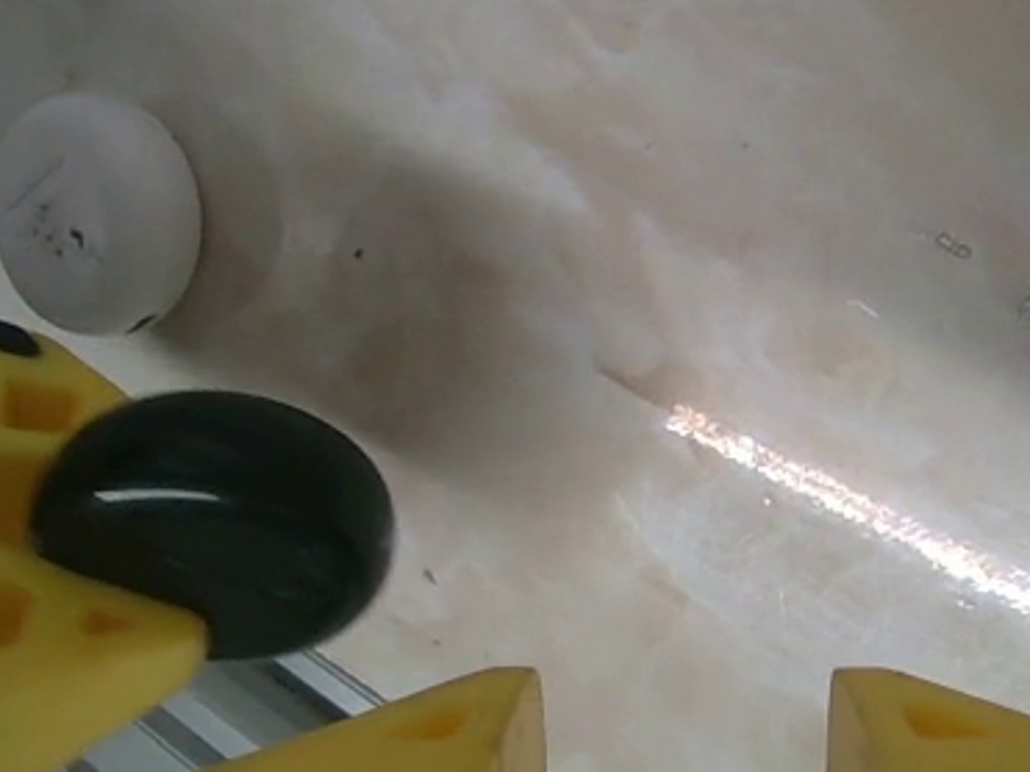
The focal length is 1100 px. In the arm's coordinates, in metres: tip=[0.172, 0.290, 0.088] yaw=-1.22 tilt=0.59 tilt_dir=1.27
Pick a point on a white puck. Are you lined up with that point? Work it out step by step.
White puck: pixel (101, 212)
Where the gripper would land: (932, 495)
Gap right in the image ~ -0.155 m
Gap up in the image ~ 0.042 m
Image right, in the arm's axes = (cos(yaw), sin(yaw)) = (cos(-1.22), sin(-1.22)) = (0.344, -0.939)
Image up, in the arm's axes = (-sin(yaw), cos(yaw)) = (0.939, 0.344)
Move = gap right * image right + gap up * image up = -0.155 * (0.344, -0.939) + 0.042 * (0.939, 0.344) = (-0.014, 0.160) m
New position = tip + move = (0.172, 0.290) + (-0.014, 0.160) = (0.158, 0.450) m
Distance to move = sqrt((-0.014)**2 + 0.160**2) = 0.161 m
Lined up (within 0.02 m)? 0.161 >= 0.02, so no
